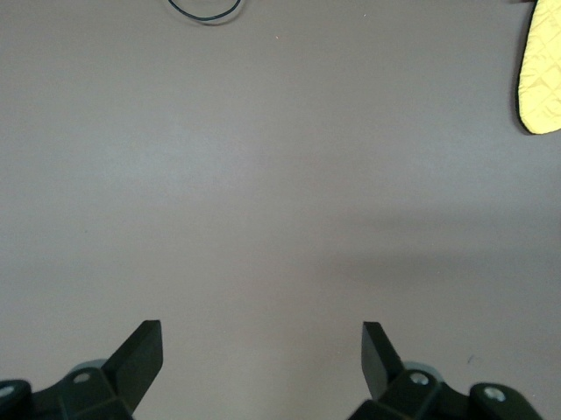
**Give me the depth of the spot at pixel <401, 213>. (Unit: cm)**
60.7

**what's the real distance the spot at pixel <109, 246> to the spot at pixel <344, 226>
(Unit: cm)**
43.2

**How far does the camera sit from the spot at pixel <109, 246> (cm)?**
62.0

